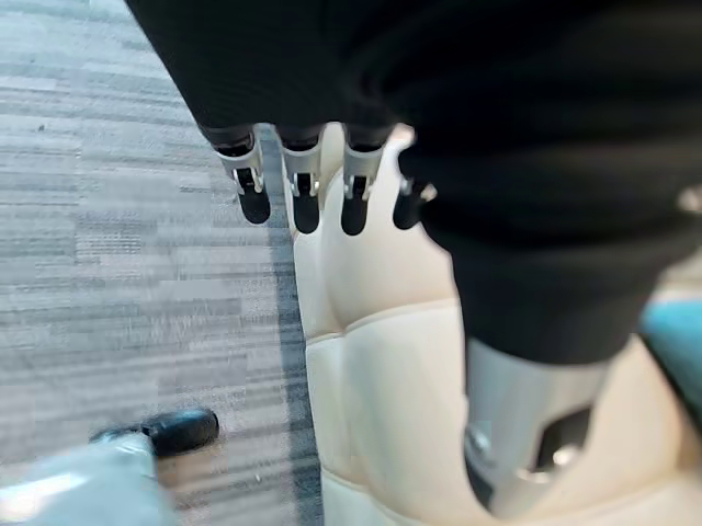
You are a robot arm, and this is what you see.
[INFO] the surface at <325, 248> depth estimate: 49.5 cm
[INFO] line length the surface at <474, 364> to the surface at <182, 50>: 8.6 cm
[INFO] distance from camera to the surface at <363, 319>: 40.1 cm
[INFO] depth reading for the surface at <520, 501>: 9.8 cm
[INFO] 3D distance between the surface at <325, 248> and the surface at <94, 285>: 41.1 cm
[INFO] closest to lens, the surface at <94, 285> or the surface at <182, 50>: the surface at <182, 50>
[INFO] real distance the surface at <363, 319> to the surface at <236, 321>: 32.5 cm
[INFO] farther from camera (the surface at <474, 364> vs the surface at <236, 321>): the surface at <236, 321>
